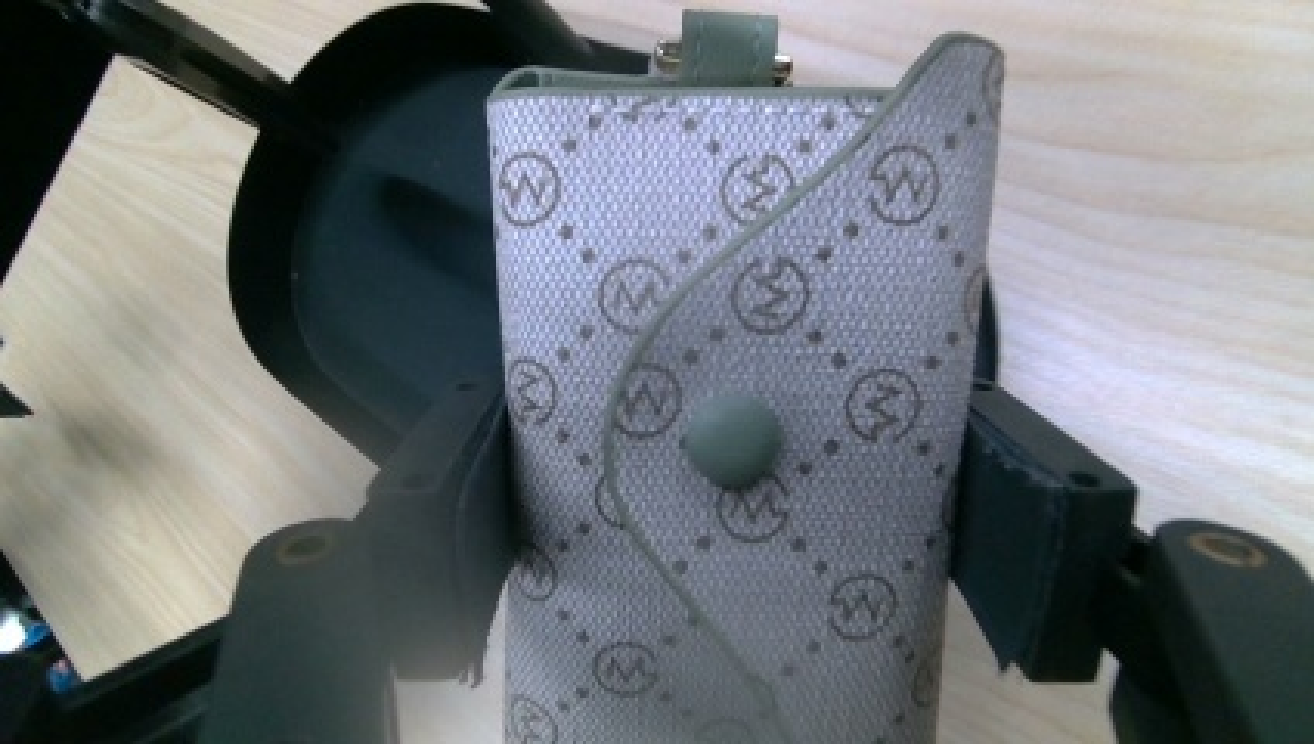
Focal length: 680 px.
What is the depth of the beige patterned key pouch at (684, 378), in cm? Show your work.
True size ≈ 5.2 cm
Edges: (506, 378), (968, 378)
Apparent size = 968 - 506 = 462 px
Distance = focal length · true size / apparent size = 680 · 5.2 / 462 = 7.7 cm
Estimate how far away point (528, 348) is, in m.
0.076
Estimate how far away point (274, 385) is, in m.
0.287
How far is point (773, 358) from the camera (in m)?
0.072
